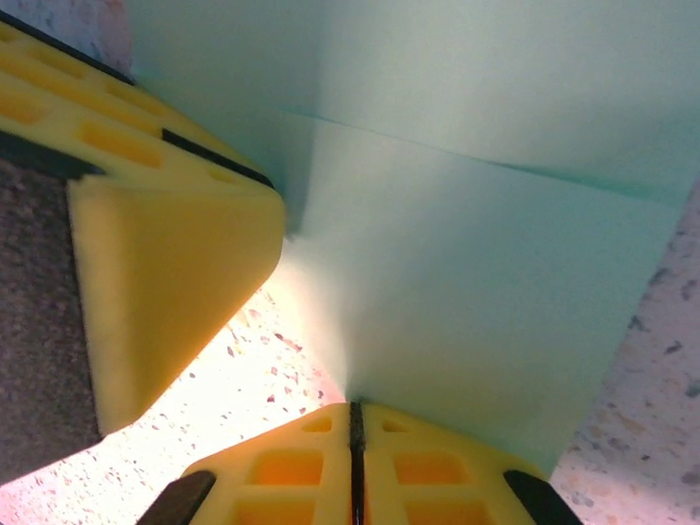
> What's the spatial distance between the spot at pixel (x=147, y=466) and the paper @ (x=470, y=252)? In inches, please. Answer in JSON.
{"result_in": 5.5}
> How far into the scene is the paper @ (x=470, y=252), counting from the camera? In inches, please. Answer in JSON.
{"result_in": 2.8}
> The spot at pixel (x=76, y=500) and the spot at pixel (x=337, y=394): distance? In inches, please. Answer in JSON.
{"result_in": 6.7}
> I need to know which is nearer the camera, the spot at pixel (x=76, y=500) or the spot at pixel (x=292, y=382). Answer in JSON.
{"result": "spot at pixel (x=292, y=382)"}
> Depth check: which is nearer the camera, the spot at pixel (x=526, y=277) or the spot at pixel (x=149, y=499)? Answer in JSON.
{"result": "spot at pixel (x=526, y=277)"}
